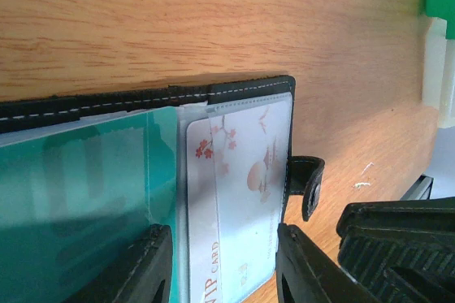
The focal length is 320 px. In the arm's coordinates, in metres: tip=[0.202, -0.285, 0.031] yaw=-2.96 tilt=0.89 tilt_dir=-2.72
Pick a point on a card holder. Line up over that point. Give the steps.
Card holder: pixel (5, 120)
Going straight down, the gripper lands at: (189, 224)
Error right in the image ≈ -0.045 m
Error up in the image ≈ 0.042 m
Image right, in the arm's axes = (cos(yaw), sin(yaw)) = (cos(-2.96), sin(-2.96)) = (-0.984, -0.181)
Image up, in the arm's axes = (-sin(yaw), cos(yaw)) = (0.181, -0.984)
Move = error right × image right + error up × image up = -0.045 × (-0.984, -0.181) + 0.042 × (0.181, -0.984) = (0.052, -0.033) m
Goal = tip + move = (0.202, -0.285) + (0.052, -0.033) = (0.254, -0.318) m
Length of the move = √(0.052² + (-0.033)²) = 0.062 m
Already lined up (within 0.02 m)? 0.062 ≥ 0.02, so no
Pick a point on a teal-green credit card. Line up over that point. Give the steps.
Teal-green credit card: pixel (57, 201)
Going straight down, the gripper lands at: (189, 224)
Error right in the image ≈ -0.041 m
Error up in the image ≈ 0.026 m
Image right, in the arm's axes = (cos(yaw), sin(yaw)) = (cos(-2.96), sin(-2.96)) = (-0.984, -0.181)
Image up, in the arm's axes = (-sin(yaw), cos(yaw)) = (0.181, -0.984)
Move = error right × image right + error up × image up = -0.041 × (-0.984, -0.181) + 0.026 × (0.181, -0.984) = (0.045, -0.018) m
Goal = tip + move = (0.202, -0.285) + (0.045, -0.018) = (0.247, -0.303) m
Length of the move = √(0.045² + (-0.018)²) = 0.048 m
Already lined up (within 0.02 m)? 0.048 ≥ 0.02, so no
